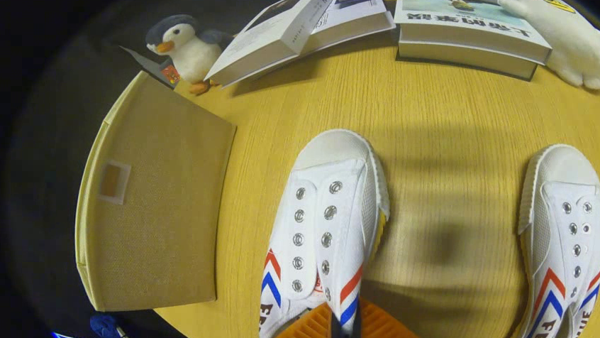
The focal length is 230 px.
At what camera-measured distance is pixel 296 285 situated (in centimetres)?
13.4

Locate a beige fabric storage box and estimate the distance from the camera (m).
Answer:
[159,199], 0.212 m

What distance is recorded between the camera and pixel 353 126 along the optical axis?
0.795 feet

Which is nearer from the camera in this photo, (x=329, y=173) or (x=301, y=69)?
(x=329, y=173)

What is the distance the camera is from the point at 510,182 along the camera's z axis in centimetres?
14.4

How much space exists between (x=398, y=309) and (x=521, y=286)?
121 millimetres

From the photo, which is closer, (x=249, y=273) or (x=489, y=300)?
(x=489, y=300)

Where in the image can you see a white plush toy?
(570,36)

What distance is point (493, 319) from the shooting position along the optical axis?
105 millimetres

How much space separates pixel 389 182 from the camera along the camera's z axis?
20.2 centimetres

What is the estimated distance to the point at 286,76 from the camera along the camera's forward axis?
0.33 metres

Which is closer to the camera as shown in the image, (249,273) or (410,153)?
(410,153)

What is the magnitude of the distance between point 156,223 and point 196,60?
0.35 metres

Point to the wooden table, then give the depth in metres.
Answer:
[453,121], 0.190 metres

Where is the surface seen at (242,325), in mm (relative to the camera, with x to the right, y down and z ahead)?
(-87, 219, 228)

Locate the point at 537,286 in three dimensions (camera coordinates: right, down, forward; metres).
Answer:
(0.161, 0.086, 0.075)

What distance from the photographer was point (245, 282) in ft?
0.80

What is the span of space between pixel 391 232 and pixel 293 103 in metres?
0.22

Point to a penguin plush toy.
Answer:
(186, 50)

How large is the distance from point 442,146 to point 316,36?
223 mm

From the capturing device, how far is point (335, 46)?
30.9 cm
